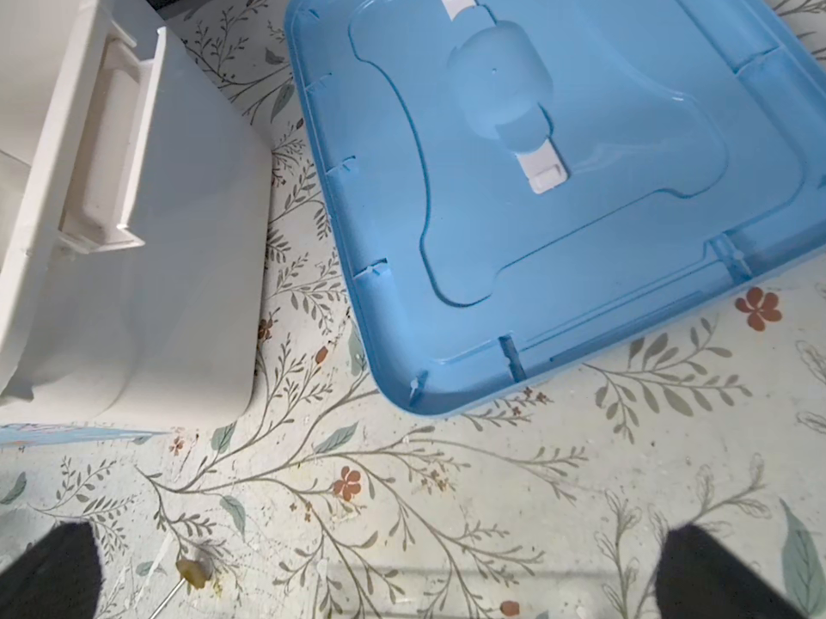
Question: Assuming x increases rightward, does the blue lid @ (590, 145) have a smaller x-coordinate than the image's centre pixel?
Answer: No.

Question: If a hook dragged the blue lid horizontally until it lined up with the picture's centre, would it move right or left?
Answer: Left.

